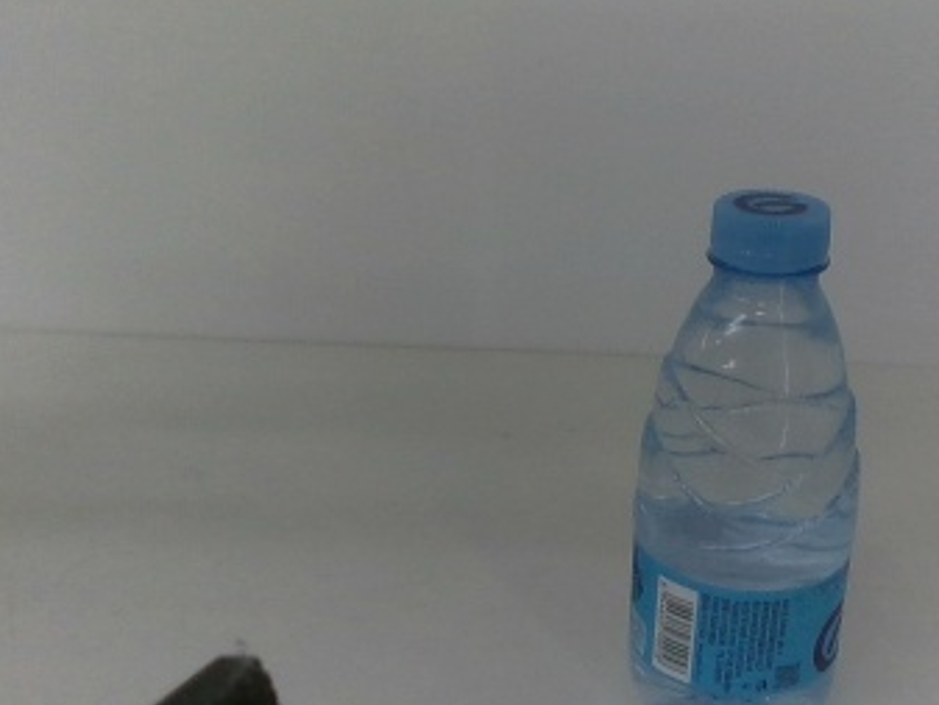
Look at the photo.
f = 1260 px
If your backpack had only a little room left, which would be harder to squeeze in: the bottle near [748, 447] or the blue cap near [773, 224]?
the bottle
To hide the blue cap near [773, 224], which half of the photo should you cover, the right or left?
right
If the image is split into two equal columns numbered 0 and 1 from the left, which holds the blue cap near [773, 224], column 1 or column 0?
column 1
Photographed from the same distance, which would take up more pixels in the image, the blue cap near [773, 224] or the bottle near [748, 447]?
the bottle
